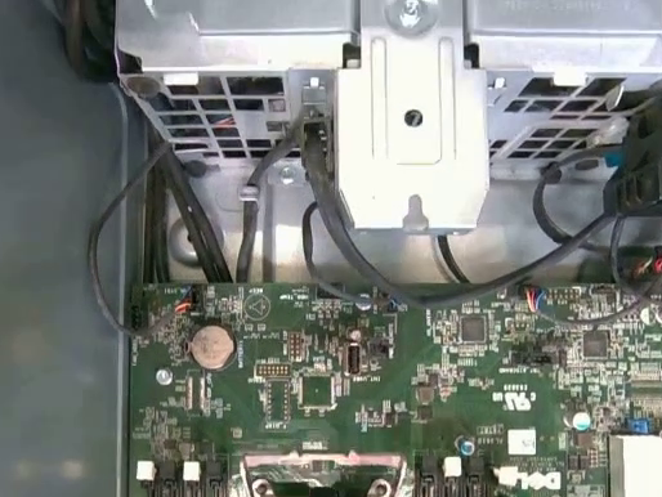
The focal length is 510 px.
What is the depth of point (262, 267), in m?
0.26
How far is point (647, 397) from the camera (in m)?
0.24
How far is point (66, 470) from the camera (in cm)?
18.4
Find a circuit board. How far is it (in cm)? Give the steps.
Position in the image: (484, 412)
Edges: (130, 436), (616, 452)
Apparent span = √((616 − 130)² + (452 − 436)²) = 486 px
True span ≈ 22.8 cm
Depth = focal length × true span ÷ apparent span = 510 × 22.8 ÷ 486 = 23.9 cm
